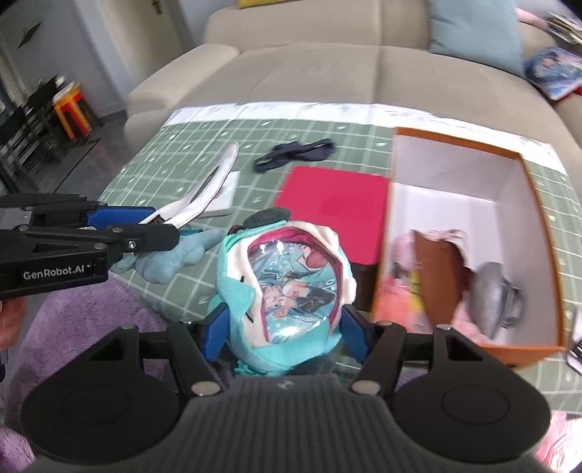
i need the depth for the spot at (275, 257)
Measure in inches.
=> It's roughly 5.6 inches from the lens.
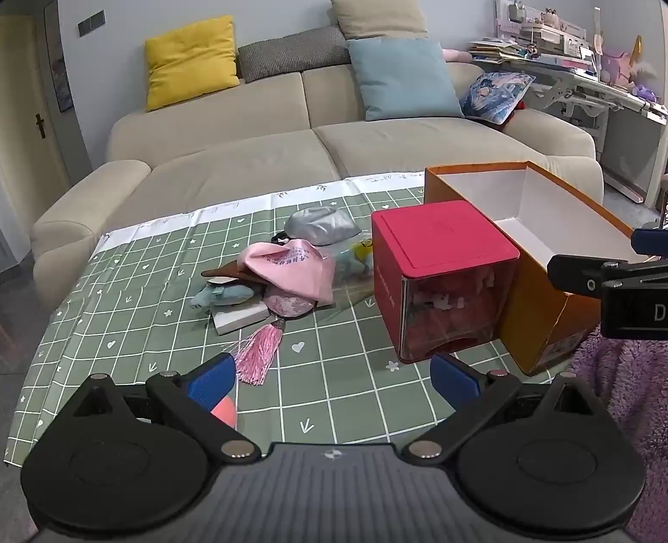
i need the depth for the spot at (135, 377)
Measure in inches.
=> It's roughly 12.6 inches from the lens.
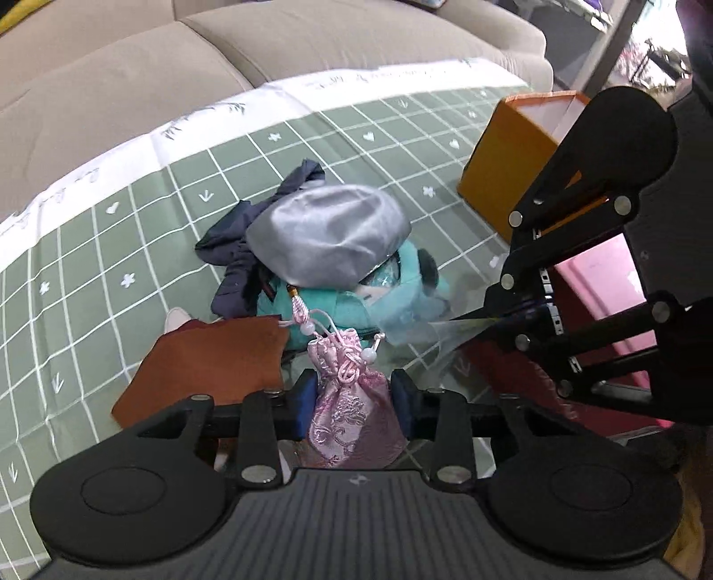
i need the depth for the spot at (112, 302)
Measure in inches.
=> It's roughly 8.2 inches from the lens.
